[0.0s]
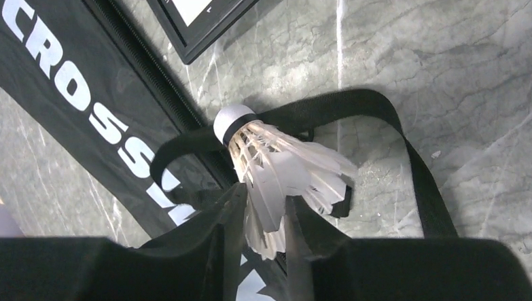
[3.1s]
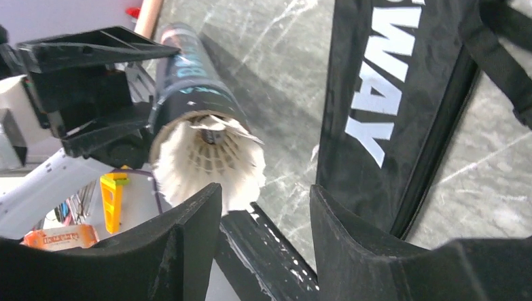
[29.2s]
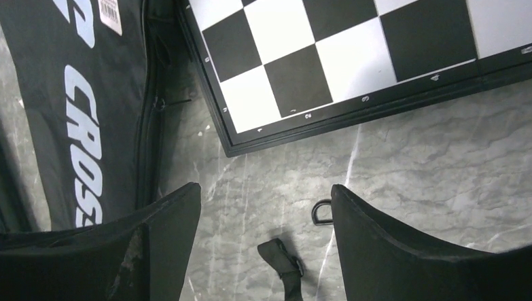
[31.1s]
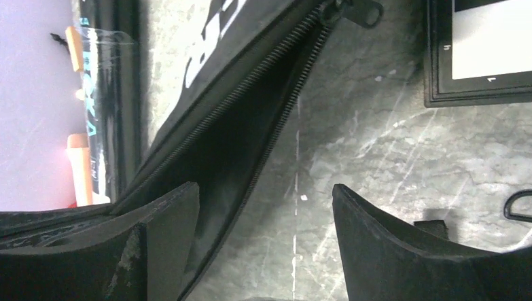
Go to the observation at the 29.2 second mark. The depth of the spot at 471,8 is 0.131 meters.
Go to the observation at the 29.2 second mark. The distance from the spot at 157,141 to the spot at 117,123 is 0.056 meters.
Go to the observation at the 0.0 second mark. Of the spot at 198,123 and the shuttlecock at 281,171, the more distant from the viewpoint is the spot at 198,123.
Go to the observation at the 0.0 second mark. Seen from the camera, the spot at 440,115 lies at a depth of 0.131 meters.
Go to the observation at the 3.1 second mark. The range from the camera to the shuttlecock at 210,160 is 0.190 meters.
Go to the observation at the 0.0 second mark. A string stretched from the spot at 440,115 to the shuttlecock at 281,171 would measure 0.077 meters.
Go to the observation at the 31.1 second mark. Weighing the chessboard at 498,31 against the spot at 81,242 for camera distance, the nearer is the spot at 81,242.
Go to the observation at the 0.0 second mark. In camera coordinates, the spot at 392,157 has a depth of 0.150 meters.
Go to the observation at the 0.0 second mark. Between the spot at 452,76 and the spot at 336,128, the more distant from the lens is the spot at 336,128.
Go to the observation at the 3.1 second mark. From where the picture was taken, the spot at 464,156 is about 0.244 meters away.
